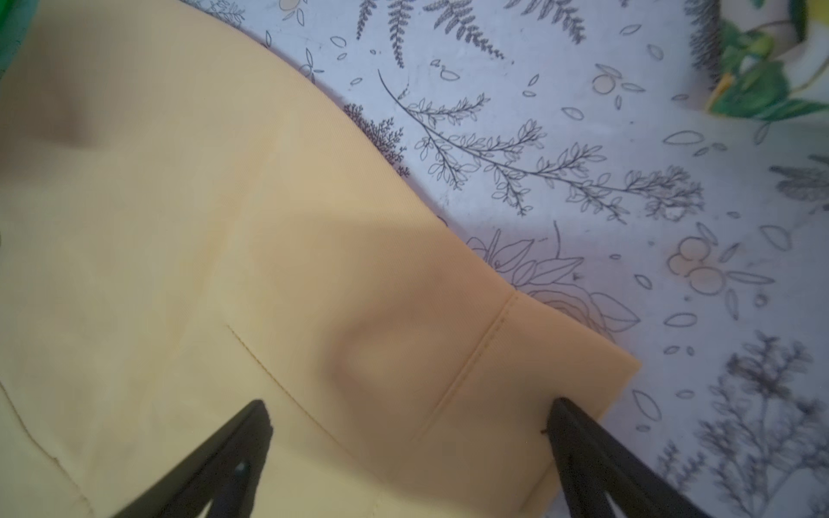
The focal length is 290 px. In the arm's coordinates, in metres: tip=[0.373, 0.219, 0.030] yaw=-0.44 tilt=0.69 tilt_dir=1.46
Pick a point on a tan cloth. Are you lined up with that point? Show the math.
Tan cloth: pixel (229, 263)
Where the gripper would land, going straight down: (421, 404)
Error right in the image ~ -0.087 m
Error up in the image ~ 0.051 m
Image right, in the arm's axes = (cos(yaw), sin(yaw)) = (cos(-0.44), sin(-0.44)) = (0.905, -0.426)
Image up, in the arm's axes = (-sin(yaw), cos(yaw)) = (0.426, 0.905)
Move = error right * image right + error up * image up = -0.087 * (0.905, -0.426) + 0.051 * (0.426, 0.905) = (-0.057, 0.083) m
Goal = tip + move = (0.373, 0.219) + (-0.057, 0.083) = (0.316, 0.302) m
Length of the move = sqrt((-0.057)**2 + 0.083**2) = 0.101 m
Lined up (within 0.02 m)? 0.101 >= 0.02, so no
